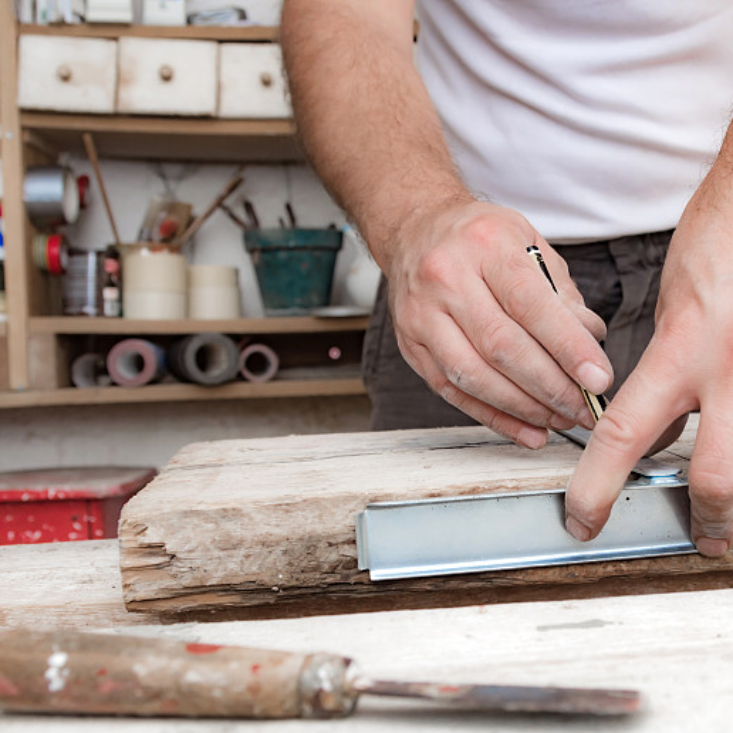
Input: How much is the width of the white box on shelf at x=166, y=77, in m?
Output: 0.13 m
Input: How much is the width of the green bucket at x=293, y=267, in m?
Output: 0.12 m
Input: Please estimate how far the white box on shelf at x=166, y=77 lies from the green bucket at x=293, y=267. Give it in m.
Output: 0.31 m
